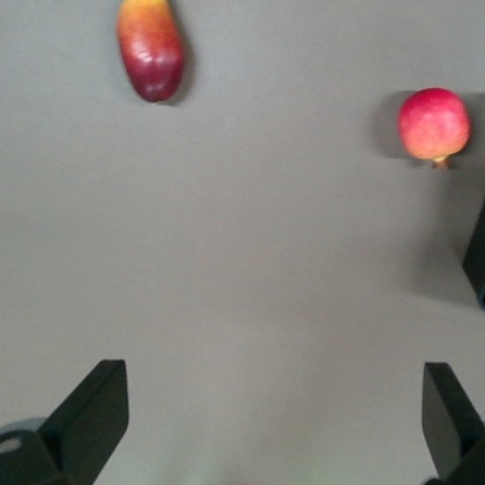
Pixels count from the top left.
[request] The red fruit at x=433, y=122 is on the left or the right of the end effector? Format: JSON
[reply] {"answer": "right"}
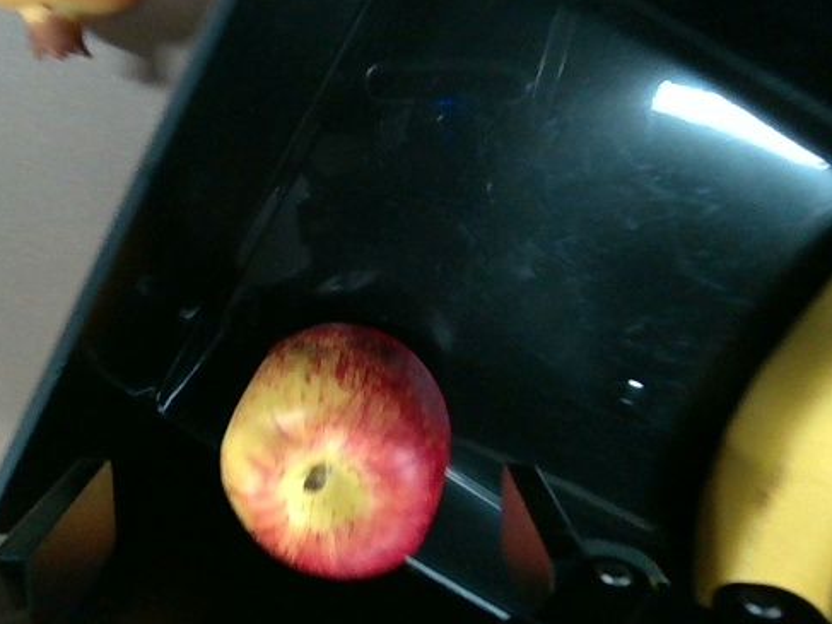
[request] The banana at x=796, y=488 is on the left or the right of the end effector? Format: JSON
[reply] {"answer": "right"}
